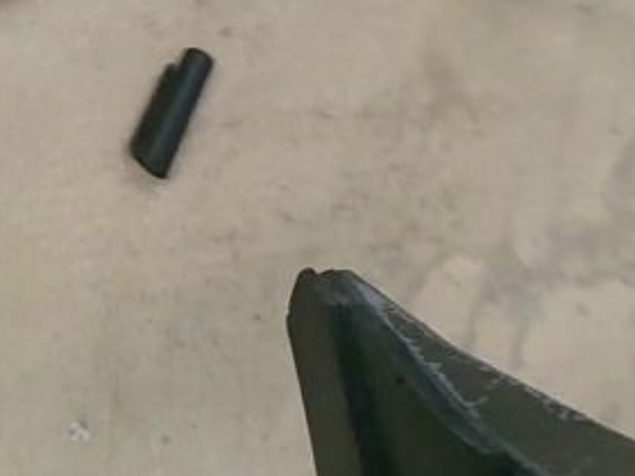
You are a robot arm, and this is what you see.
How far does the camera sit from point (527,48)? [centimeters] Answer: 36.9
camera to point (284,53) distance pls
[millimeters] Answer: 323
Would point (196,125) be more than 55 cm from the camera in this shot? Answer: No
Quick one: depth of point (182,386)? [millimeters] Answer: 297
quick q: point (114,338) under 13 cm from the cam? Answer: No
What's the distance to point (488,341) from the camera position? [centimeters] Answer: 34.9
